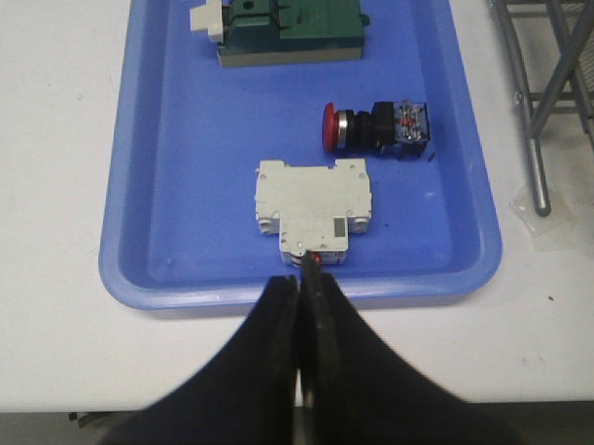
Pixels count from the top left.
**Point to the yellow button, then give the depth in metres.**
This image doesn't seem to have a yellow button in it.

**Depth reading at point x=489, y=301? I need it in metres.**
0.325 metres

**Can you estimate how far point x=204, y=48 is from point x=448, y=388? I need it in metres.**
0.322 metres

**What is the distance between the camera and the blue tray at pixel x=183, y=150? I need it in metres.**
0.369 metres

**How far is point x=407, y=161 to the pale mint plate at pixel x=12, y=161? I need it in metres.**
The camera can't see the pale mint plate from here.

